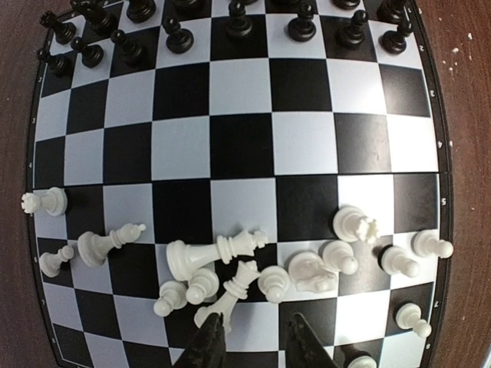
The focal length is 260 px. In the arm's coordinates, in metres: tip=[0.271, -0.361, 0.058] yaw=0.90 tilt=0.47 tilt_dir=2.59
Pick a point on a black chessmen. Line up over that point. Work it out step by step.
Black chessmen: pixel (302, 30)
Going straight down, the gripper lands at: (259, 298)
Error right in the picture ≈ 0.024 m
Error up in the picture ≈ 0.140 m
Picture right, in the arm's axes = (cos(yaw), sin(yaw)) = (cos(0.90), sin(0.90)) = (0.622, 0.783)
Picture up, in the arm's axes = (-sin(yaw), cos(yaw)) = (-0.783, 0.622)
Move = error right · picture right + error up · picture up = 0.024 · (0.622, 0.783) + 0.140 · (-0.783, 0.622) = (-0.095, 0.106) m
New position = tip + move = (0.271, -0.361) + (-0.095, 0.106) = (0.176, -0.255) m
Distance to move = √((-0.095)² + 0.106²) = 0.142 m
Lined up before the move (within 0.02 m)? 0.142 ≥ 0.02, so no
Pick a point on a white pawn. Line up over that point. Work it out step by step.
White pawn: pixel (50, 262)
Going straight down, the gripper lands at: (259, 298)
Error right in the picture ≈ -0.124 m
Error up in the picture ≈ 0.011 m
Picture right, in the arm's axes = (cos(yaw), sin(yaw)) = (cos(0.90), sin(0.90)) = (0.622, 0.783)
Picture up, in the arm's axes = (-sin(yaw), cos(yaw)) = (-0.783, 0.622)
Move = error right · picture right + error up · picture up = -0.124 · (0.622, 0.783) + 0.011 · (-0.783, 0.622) = (-0.086, -0.090) m
New position = tip + move = (0.271, -0.361) + (-0.086, -0.090) = (0.185, -0.451) m
Distance to move = √((-0.086)² + (-0.090)²) = 0.124 m
Lined up before the move (within 0.02 m)? 0.124 ≥ 0.02, so no
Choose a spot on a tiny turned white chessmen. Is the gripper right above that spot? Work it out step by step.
Tiny turned white chessmen: pixel (408, 317)
Going straight down, the gripper lands at: (259, 298)
Error right in the picture ≈ 0.084 m
Error up in the picture ≈ -0.015 m
Picture right, in the arm's axes = (cos(yaw), sin(yaw)) = (cos(0.90), sin(0.90)) = (0.622, 0.783)
Picture up, in the arm's axes = (-sin(yaw), cos(yaw)) = (-0.783, 0.622)
Move = error right · picture right + error up · picture up = 0.084 · (0.622, 0.783) + (-0.015) · (-0.783, 0.622) = (0.064, 0.056) m
New position = tip + move = (0.271, -0.361) + (0.064, 0.056) = (0.335, -0.305) m
Distance to move = √(0.064² + 0.056²) = 0.085 m
Lined up (within 0.02 m)? 0.085 ≥ 0.02, so no
